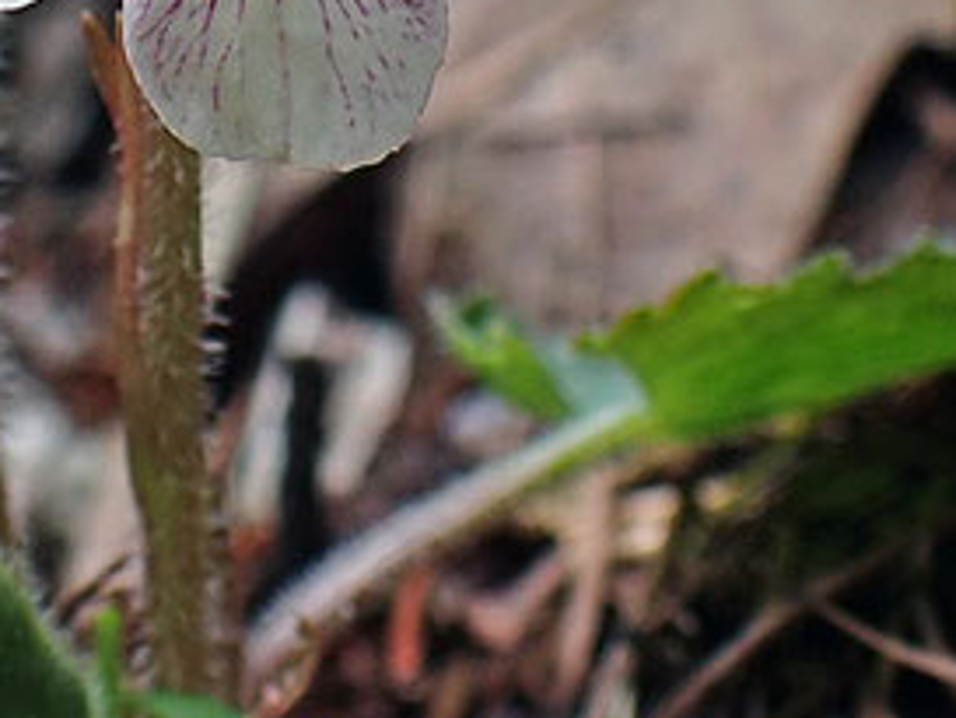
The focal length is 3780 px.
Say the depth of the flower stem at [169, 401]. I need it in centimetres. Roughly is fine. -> It's about 11cm away.
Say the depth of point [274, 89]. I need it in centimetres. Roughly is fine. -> It's about 10cm away.
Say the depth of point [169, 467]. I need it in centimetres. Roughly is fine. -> It's about 11cm away.
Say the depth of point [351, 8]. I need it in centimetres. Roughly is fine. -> It's about 10cm away.
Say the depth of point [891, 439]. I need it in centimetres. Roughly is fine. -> It's about 13cm away.
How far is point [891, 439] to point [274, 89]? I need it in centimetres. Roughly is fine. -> The distance is about 4cm.
